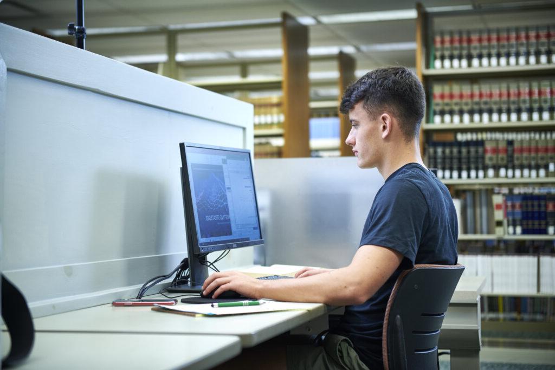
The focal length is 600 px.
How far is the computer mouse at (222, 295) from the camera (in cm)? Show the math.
Opposite edges: (200, 294), (241, 294)
Real size parallel to the image plane ≈ 9.9 cm
Size in pixels = 241 − 200 = 41 px
Depth = focal length × real size / size in pixels = 600 × 9.9 / 41 = 144.9 cm
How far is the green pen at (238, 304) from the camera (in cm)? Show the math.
Opposite edges: (211, 305), (265, 302)
Real size parallel to the image plane ≈ 11.9 cm
Size in pixels = √((265 − 211)² + (305 − 302)²) = 54 px
Depth = focal length × real size / size in pixels = 600 × 11.9 / 54 = 132.2 cm
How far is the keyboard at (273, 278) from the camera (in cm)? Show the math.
Opposite edges: (256, 278), (292, 276)
Real size parallel to the image plane ≈ 10.4 cm
Size in pixels = √((292 − 256)² + (278 − 276)²) = 36 px
Depth = focal length × real size / size in pixels = 600 × 10.4 / 36 = 173.3 cm
